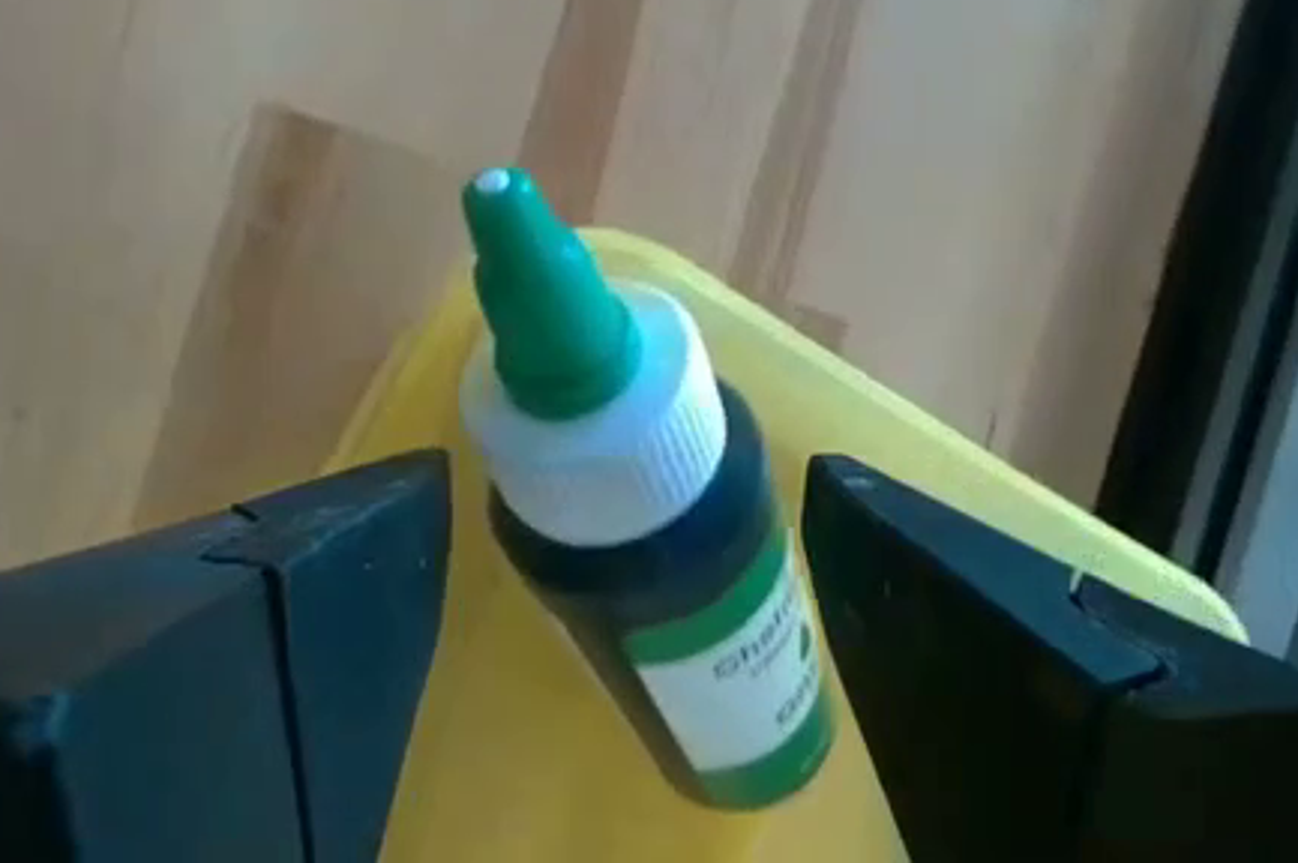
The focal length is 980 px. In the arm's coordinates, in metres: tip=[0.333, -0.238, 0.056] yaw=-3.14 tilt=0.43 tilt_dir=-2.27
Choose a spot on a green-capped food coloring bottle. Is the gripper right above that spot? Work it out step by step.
Green-capped food coloring bottle: pixel (628, 480)
Going straight down, the gripper lands at: (644, 487)
Error right in the image: about -0.007 m
Error up in the image: about 0.003 m
Image right, in the arm's axes = (cos(yaw), sin(yaw)) = (cos(-3.14), sin(-3.14)) = (-1.000, -0.002)
Image up, in the arm's axes = (-sin(yaw), cos(yaw)) = (0.002, -1.000)
Move = error right * image right + error up * image up = -0.007 * (-1.000, -0.002) + 0.003 * (0.002, -1.000) = (0.007, -0.003) m
Goal = tip + move = (0.333, -0.238) + (0.007, -0.003) = (0.340, -0.241) m
Length of the move = sqrt(0.007^2 + (-0.003)^2) = 0.008 m
Lined up (within 0.02 m)? 0.008 < 0.02, so yes
